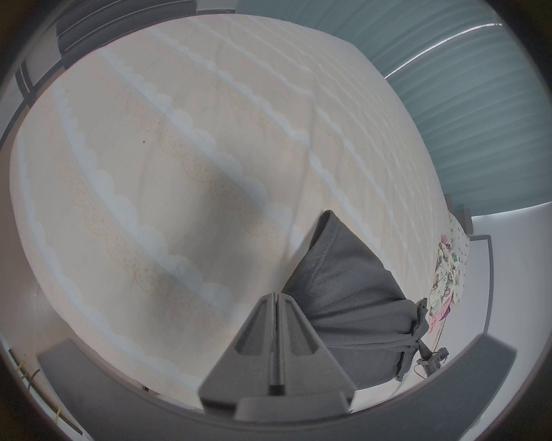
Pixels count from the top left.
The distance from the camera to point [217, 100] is 10.9 centimetres.
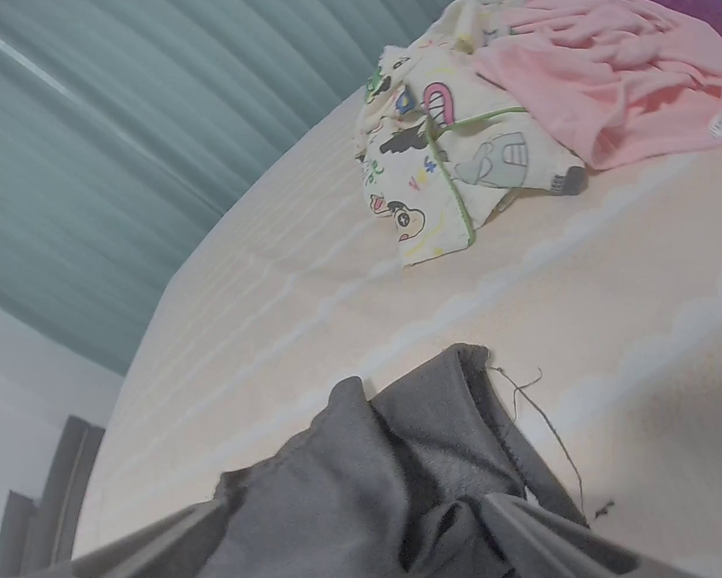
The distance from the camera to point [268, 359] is 26.0 centimetres.
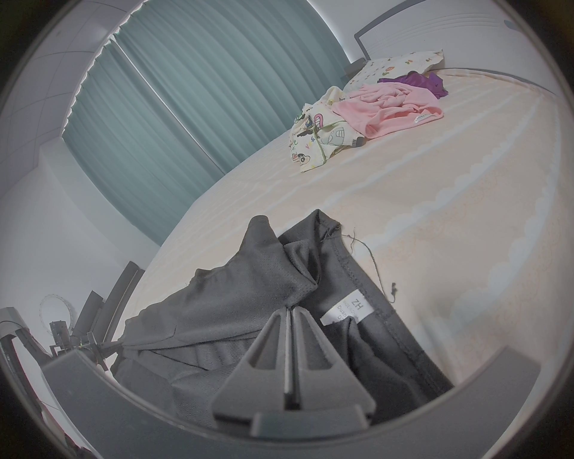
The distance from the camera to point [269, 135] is 137.5 centimetres.
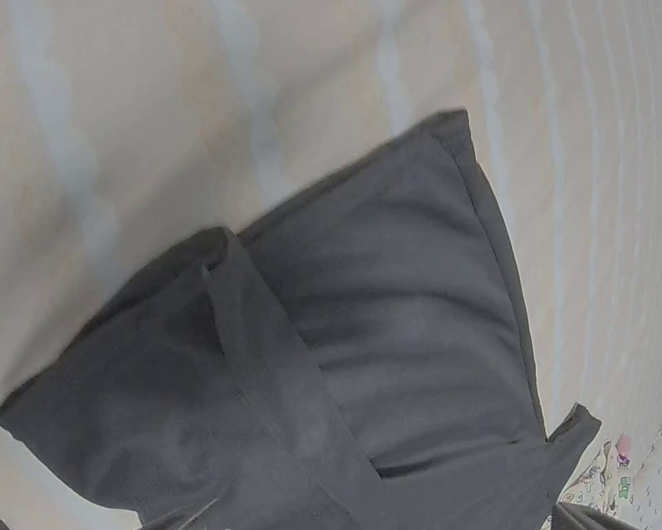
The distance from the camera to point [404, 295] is 20.1 centimetres.
